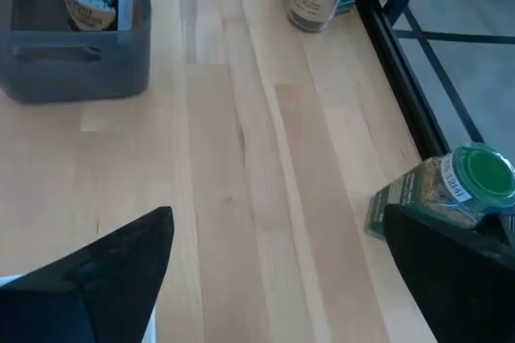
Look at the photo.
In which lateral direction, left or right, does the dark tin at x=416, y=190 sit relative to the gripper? Pretty sure it's right.
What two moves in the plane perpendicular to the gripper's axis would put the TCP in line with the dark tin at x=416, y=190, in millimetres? The gripper should go 112 millimetres right and 35 millimetres down.
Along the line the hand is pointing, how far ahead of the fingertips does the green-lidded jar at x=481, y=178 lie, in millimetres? Estimated 80 millimetres.
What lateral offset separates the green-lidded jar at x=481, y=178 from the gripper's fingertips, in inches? About 5.3 inches right, I think.
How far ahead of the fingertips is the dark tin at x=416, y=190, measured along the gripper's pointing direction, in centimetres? It's 10.9 centimetres.
